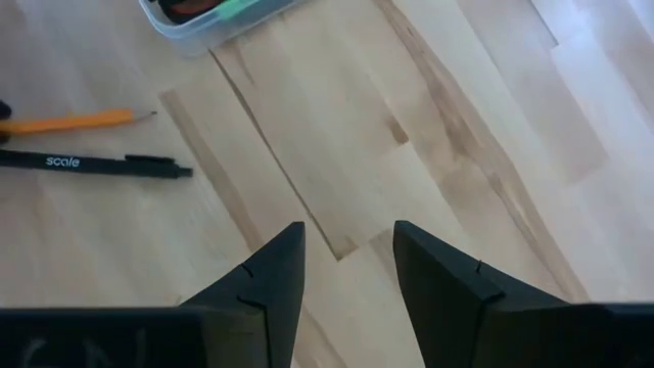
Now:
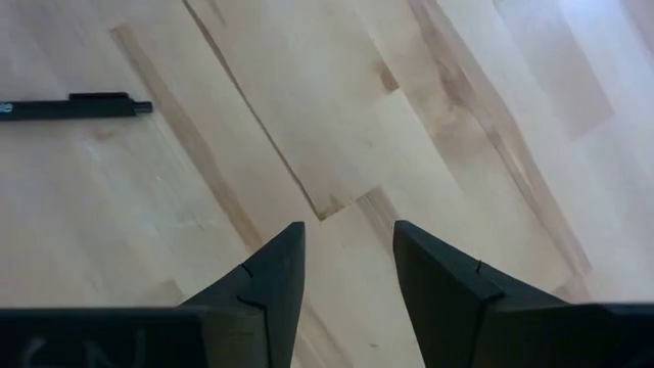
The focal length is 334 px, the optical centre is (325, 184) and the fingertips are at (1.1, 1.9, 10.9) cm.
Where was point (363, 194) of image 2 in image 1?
[375, 235]
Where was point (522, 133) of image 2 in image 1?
[522, 178]
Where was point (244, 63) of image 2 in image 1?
[271, 120]
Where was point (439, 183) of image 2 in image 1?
[445, 225]
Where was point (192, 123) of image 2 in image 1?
[226, 174]
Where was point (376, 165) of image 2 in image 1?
[386, 209]
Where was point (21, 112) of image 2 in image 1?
[86, 167]
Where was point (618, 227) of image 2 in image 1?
[617, 267]
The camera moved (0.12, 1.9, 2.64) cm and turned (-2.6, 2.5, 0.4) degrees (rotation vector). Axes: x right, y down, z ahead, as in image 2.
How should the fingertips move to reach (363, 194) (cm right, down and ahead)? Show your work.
In image 1: (375, 235)
Lens distortion: small
Corrected for the turn = (375, 235) rotated by (2.6, -2.5, -0.4) degrees = (360, 219)
Parallax in y = 219 - 194 = 25 px
Pixels from centre = 219 - 184 = 35 px
Depth = (focal length × move down - pixels from centre × move ahead) / parallax = (334 × 1.9 - 35 × 2.64) / 25 = (634.6 - 92.4) / 25 = 542.2 / 25 = 21.7 cm
Right of the camera = (x - centre x) × depth / focal length = (363 - 325) × 21.7 / 334 = 2.5 cm
Down from the camera = (y - centre y) × depth / focal length = (194 - 184) × 21.7 / 334 = 0.6 cm
From the fingertips = (right, down, depth) - fingertips = (2.5, 0.6, 21.7) - (1.1, 1.9, 10.9) = (1.4, -1.3, 10.8) cm
Between the fingers? no
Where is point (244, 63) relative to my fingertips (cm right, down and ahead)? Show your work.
In image 1: (271, 120)
Lens distortion: small
Corrected for the turn = (271, 120) rotated by (2.6, -2.5, -0.4) degrees = (255, 104)
Parallax in y = 104 - 63 = 41 px
Pixels from centre = 104 - 184 = -80 px
Depth = (focal length × move down - pixels from centre × move ahead) / parallax = (334 × 1.9 - (-80) × 2.64) / 41 = (634.6 - (-211.2)) / 41 = 845.8 / 41 = 20.6 cm
Right of the camera = (x - centre x) × depth / focal length = (244 - 325) × 20.6 / 334 = -5.0 cm
Down from the camera = (y - centre y) × depth / focal length = (63 - 184) × 20.6 / 334 = -7.5 cm
From the fingertips = (right, down, depth) - fingertips = (-5.0, -7.5, 20.6) - (1.1, 1.9, 10.9) = (-6.1, -9.4, 9.7) cm
Between the fingers? no
